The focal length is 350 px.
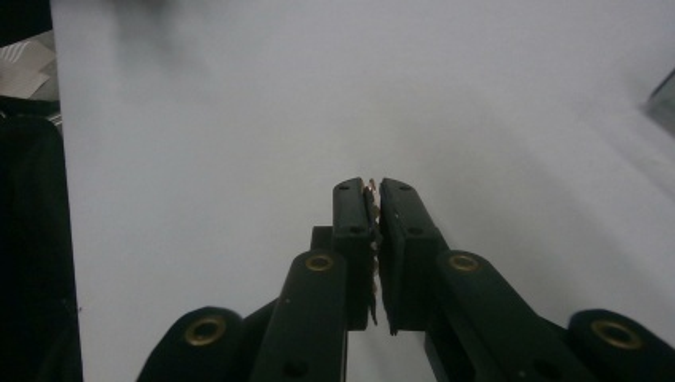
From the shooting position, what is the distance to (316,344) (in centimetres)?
5.0

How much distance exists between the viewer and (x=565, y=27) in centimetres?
19.2

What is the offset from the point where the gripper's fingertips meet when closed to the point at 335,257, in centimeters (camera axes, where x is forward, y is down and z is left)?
(-4.1, 0.7, 0.9)

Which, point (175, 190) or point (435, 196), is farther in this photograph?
point (175, 190)

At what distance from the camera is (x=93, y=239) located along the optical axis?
0.563ft

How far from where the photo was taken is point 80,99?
8.69 inches

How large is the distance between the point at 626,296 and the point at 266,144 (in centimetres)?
16.8

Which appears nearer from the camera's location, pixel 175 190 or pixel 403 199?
pixel 403 199

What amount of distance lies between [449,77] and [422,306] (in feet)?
0.484

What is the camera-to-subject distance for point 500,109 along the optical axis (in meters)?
0.173

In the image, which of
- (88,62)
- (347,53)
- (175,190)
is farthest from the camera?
(88,62)

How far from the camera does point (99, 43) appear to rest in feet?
0.804

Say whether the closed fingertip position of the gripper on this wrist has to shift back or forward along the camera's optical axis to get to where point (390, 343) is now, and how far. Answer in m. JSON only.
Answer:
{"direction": "forward", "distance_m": 0.019}

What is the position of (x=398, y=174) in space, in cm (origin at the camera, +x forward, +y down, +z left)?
(16.4, -0.8, -2.9)

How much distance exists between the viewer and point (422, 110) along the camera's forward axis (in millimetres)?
180

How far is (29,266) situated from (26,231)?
2.2 cm

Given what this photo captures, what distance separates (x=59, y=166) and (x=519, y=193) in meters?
0.257

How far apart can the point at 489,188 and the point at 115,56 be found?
25.2 centimetres

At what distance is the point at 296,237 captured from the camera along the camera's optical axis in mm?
156

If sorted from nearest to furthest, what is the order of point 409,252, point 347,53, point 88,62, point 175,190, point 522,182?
point 409,252
point 522,182
point 175,190
point 347,53
point 88,62

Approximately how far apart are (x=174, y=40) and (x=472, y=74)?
19.4 centimetres

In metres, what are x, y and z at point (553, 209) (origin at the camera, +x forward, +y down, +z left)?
(0.147, 0.008, -0.092)

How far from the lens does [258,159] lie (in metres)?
0.179

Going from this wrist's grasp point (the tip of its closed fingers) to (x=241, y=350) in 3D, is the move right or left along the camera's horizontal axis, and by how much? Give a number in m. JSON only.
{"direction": "left", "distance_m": 0.024}

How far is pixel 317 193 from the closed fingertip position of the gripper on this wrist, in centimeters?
5.6

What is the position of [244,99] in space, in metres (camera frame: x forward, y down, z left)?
(0.200, -0.053, 0.054)

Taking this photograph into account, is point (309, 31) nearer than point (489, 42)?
No
